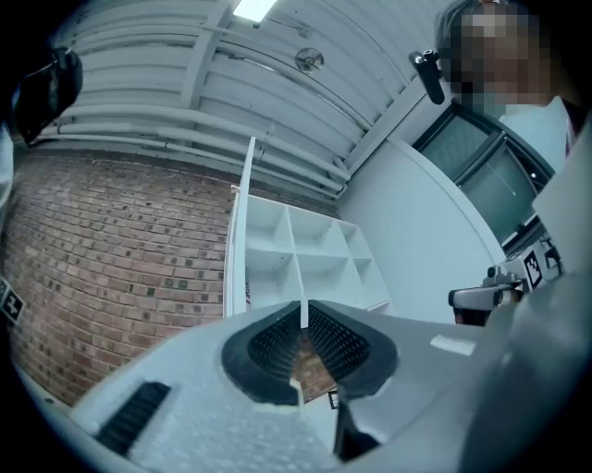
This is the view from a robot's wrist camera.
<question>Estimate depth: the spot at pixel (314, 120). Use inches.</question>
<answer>48.5 in</answer>
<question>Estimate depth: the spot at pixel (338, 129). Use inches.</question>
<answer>53.0 in</answer>
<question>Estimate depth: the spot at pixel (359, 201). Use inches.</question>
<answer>61.6 in</answer>
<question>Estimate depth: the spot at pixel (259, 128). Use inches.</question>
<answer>47.7 in</answer>
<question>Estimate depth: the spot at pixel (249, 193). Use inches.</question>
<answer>45.8 in</answer>
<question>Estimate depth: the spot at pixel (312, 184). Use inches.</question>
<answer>59.8 in</answer>
